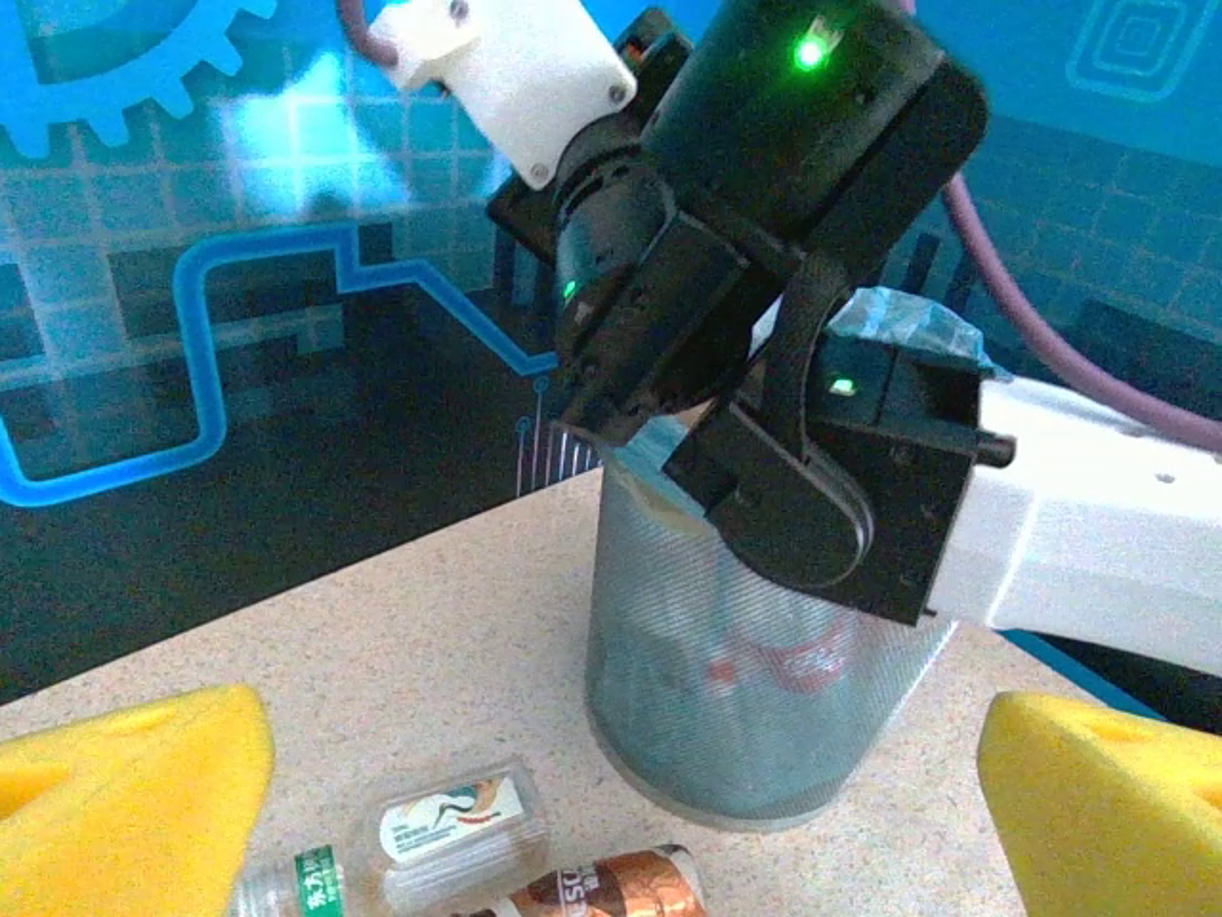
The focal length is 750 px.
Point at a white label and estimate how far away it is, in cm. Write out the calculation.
Location: (422, 826)
Endpoints: (382, 842), (516, 790)
Size in pixels = √((516 - 382)² + (842 - 790)²) = 144 px
True size ≈ 7.6 cm
Depth = focal length × true size / size in pixels = 750 × 7.6 / 144 = 39.6 cm
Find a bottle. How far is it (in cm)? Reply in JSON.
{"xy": [461, 839], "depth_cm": 40.1}
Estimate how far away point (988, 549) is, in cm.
18.7
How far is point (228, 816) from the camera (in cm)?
8.6
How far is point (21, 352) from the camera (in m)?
0.404
